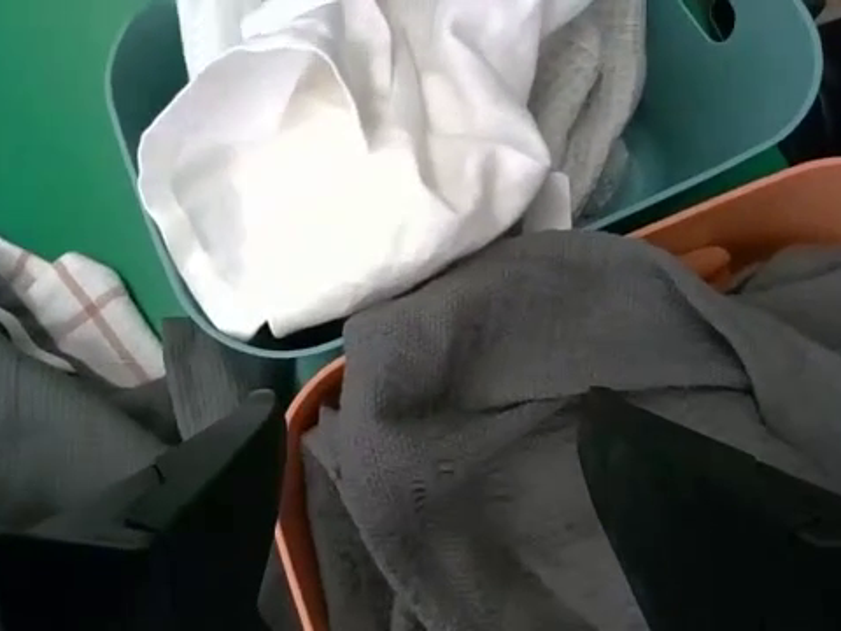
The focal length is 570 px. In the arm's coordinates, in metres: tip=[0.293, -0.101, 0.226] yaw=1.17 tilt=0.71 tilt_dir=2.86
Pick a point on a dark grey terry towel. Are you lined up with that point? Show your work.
Dark grey terry towel: pixel (549, 404)
Spot straight below the gripper: (436, 466)
Gap right in the image ~ 0.038 m
Gap up in the image ~ 0.020 m
Image right, in the arm's axes = (cos(yaw), sin(yaw)) = (cos(1.17), sin(1.17)) = (0.390, 0.921)
Image up, in the arm's axes = (-sin(yaw), cos(yaw)) = (-0.921, 0.390)
Move = gap right * image right + gap up * image up = 0.038 * (0.390, 0.921) + 0.020 * (-0.921, 0.390) = (-0.004, 0.043) m
New position = tip + move = (0.293, -0.101) + (-0.004, 0.043) = (0.289, -0.058) m
Length of the move = sqrt((-0.004)**2 + 0.043**2) = 0.043 m
Lined up (within 0.02 m)? 0.043 >= 0.02, so no
